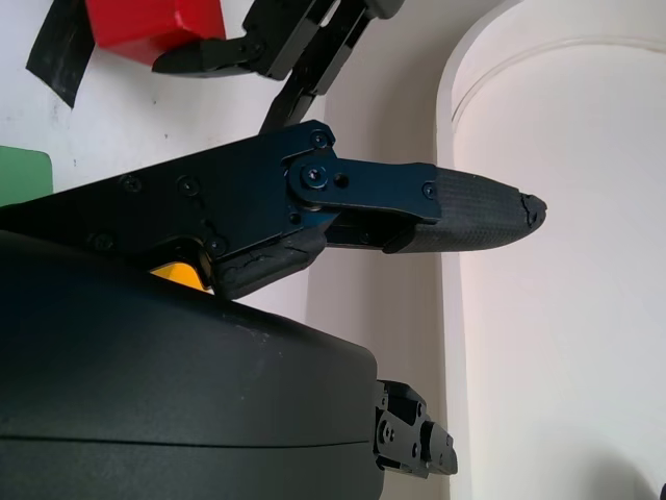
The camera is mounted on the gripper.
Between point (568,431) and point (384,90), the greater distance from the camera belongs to point (384,90).
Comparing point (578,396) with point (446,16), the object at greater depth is point (446,16).
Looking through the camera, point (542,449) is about 79.9cm away.
